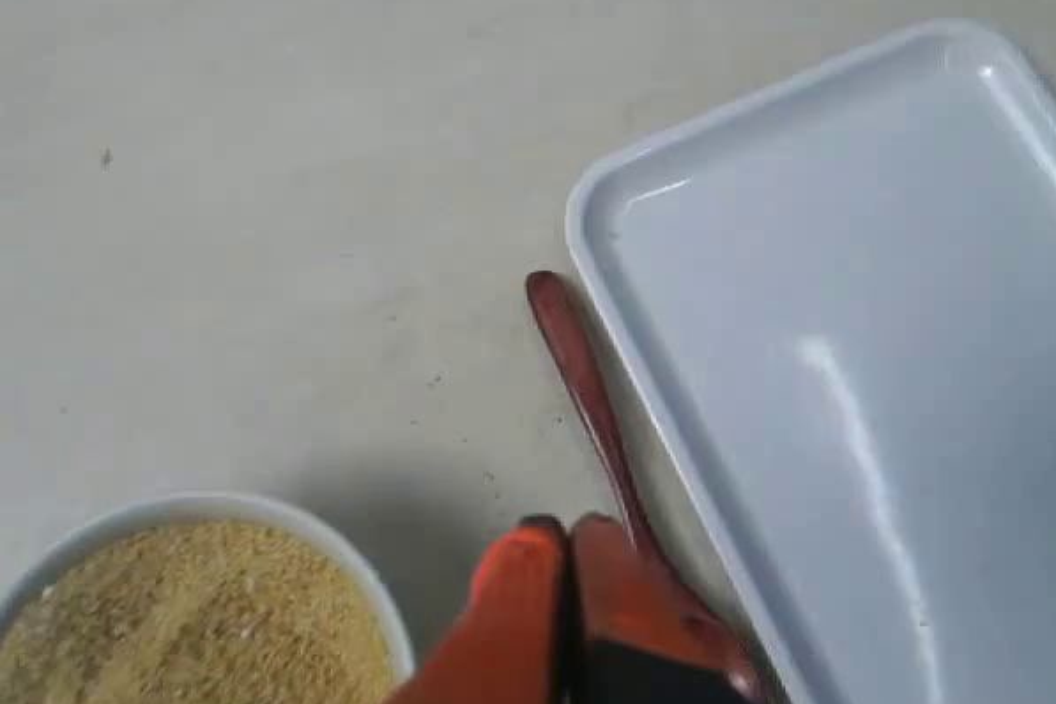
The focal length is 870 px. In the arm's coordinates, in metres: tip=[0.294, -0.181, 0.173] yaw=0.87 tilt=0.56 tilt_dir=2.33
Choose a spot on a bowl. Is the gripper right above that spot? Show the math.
Bowl: at (195, 642)
Going straight down, the gripper lands at: (531, 543)
Gap right in the image ≈ -0.095 m
Gap up in the image ≈ -0.025 m
Image right, in the arm's axes = (cos(yaw), sin(yaw)) = (cos(0.87), sin(0.87)) = (0.645, 0.764)
Image up, in the arm's axes = (-sin(yaw), cos(yaw)) = (-0.764, 0.645)
Move = gap right × image right + gap up × image up = -0.095 × (0.645, 0.764) + (-0.025) × (-0.764, 0.645) = (-0.042, -0.089) m
Goal = tip + move = (0.294, -0.181) + (-0.042, -0.089) = (0.252, -0.270) m
Distance to move = √((-0.042)² + (-0.089)²) = 0.098 m
Lined up (within 0.02 m)? 0.098 ≥ 0.02, so no
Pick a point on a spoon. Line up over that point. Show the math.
Spoon: at (582, 386)
Going straight down, the gripper lands at: (531, 543)
Gap right in the image ≈ 0.017 m
Gap up in the image ≈ 0.052 m
Image right, in the arm's axes = (cos(yaw), sin(yaw)) = (cos(0.87), sin(0.87)) = (0.645, 0.764)
Image up, in the arm's axes = (-sin(yaw), cos(yaw)) = (-0.764, 0.645)
Move = gap right × image right + gap up × image up = 0.017 × (0.645, 0.764) + 0.052 × (-0.764, 0.645) = (-0.029, 0.047) m
Goal = tip + move = (0.294, -0.181) + (-0.029, 0.047) = (0.265, -0.134) m
Distance to move = √((-0.029)² + 0.047²) = 0.055 m
Lined up to begin with (within 0.02 m)? 0.055 ≥ 0.02, so no
